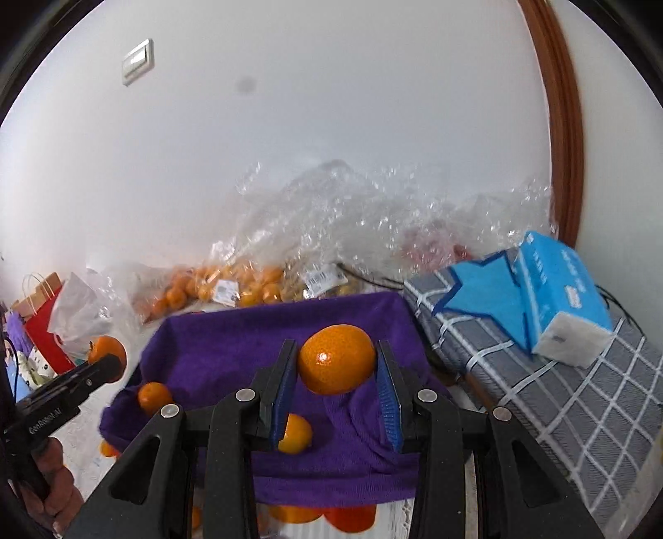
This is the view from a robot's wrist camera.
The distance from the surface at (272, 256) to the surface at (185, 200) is 223 millimetres.
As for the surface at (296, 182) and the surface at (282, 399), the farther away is the surface at (296, 182).
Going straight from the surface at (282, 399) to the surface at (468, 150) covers 452 millimetres.
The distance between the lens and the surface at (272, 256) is 393 millimetres.
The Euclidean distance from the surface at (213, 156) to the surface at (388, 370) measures 447 millimetres.
